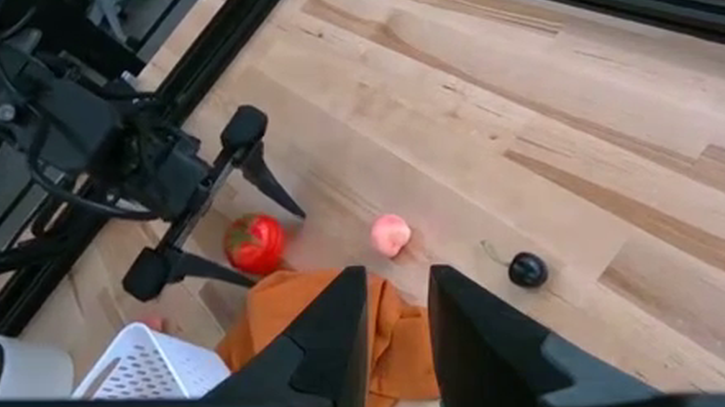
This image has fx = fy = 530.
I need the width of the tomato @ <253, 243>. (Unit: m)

Approximately 0.052 m.

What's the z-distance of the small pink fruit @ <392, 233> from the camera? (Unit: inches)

Approximately 16.4 in.

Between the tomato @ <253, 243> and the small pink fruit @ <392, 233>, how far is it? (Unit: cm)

Approximately 12.6 cm.

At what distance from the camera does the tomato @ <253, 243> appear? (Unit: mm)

Approximately 460 mm.

